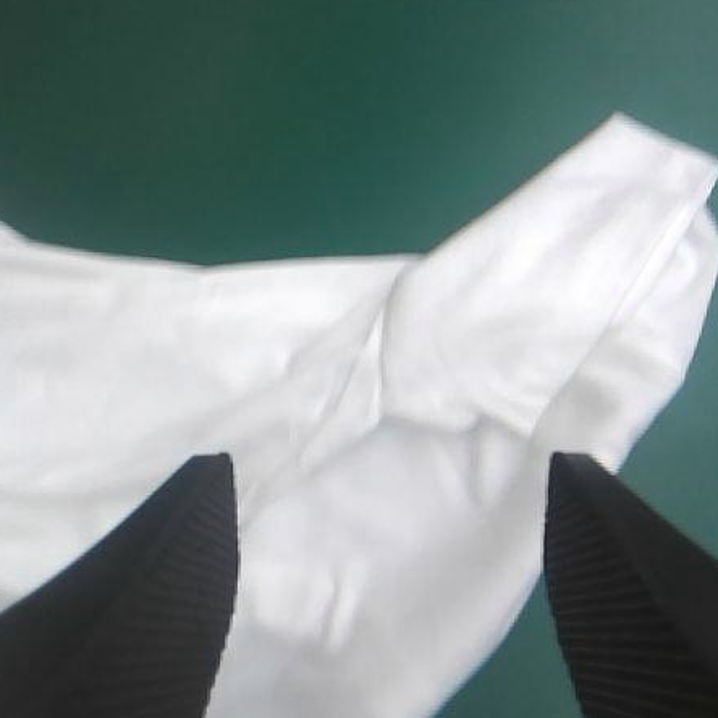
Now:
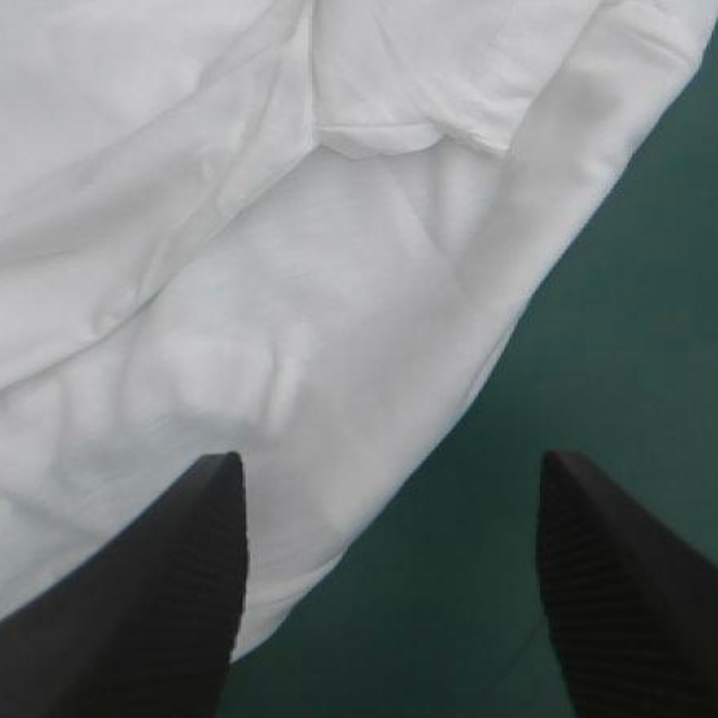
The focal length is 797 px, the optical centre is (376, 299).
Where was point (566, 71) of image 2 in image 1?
[578, 379]
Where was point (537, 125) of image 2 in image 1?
[554, 415]
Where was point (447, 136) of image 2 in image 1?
[483, 420]
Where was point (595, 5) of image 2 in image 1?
[598, 329]
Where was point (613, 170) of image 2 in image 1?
[618, 456]
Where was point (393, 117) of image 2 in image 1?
[442, 404]
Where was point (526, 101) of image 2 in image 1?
[546, 398]
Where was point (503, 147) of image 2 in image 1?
[528, 431]
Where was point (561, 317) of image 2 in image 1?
hidden
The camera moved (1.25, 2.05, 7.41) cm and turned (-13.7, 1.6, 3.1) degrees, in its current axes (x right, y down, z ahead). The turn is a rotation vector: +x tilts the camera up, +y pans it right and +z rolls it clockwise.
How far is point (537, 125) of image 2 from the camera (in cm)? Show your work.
In image 1: (554, 415)
Lens distortion: small
Without the rotation = (554, 415) rotated by (13.7, -1.6, -3.1) degrees = (531, 214)
Shift in y = 214 - 125 = 89 px
Pixels from centre = 214 - 299 = -85 px
Depth = (focal length * move down - pixels from centre * move ahead) / shift = (797 * 2.05 - (-85) * 7.41) / 89 = (1633.85 - (-629.85)) / 89 = 2263.7 / 89 = 25.4 cm
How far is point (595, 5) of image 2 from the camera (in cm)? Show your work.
In image 1: (598, 329)
Lens distortion: small
Without the rotation = (598, 329) rotated by (13.7, -1.6, -3.1) degrees = (575, 125)
Shift in y = 125 - 5 = 120 px
Pixels from centre = 125 - 299 = -174 px
Depth = (focal length * move down - pixels from centre * move ahead) / shift = (797 * 2.05 - (-174) * 7.41) / 120 = (1633.85 - (-1289.34)) / 120 = 2923.19 / 120 = 24.4 cm
